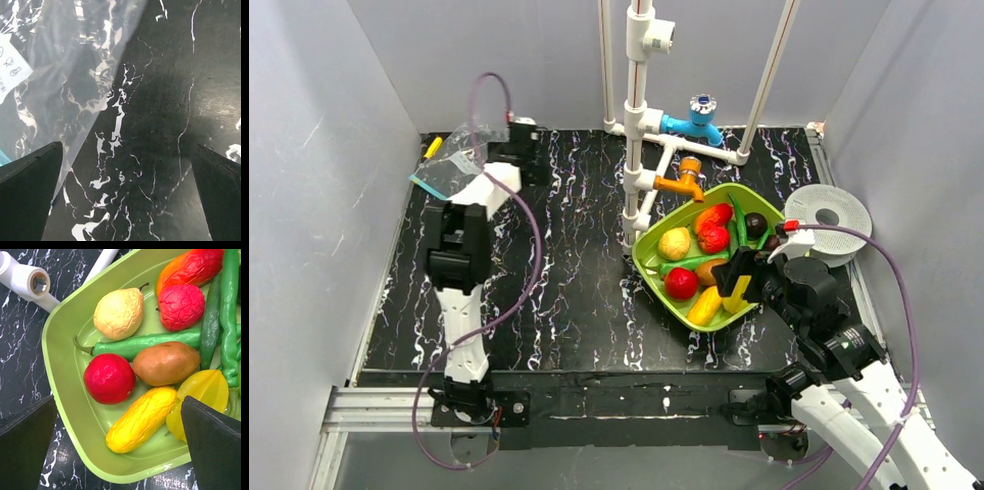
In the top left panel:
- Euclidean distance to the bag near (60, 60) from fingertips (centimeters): 12.4
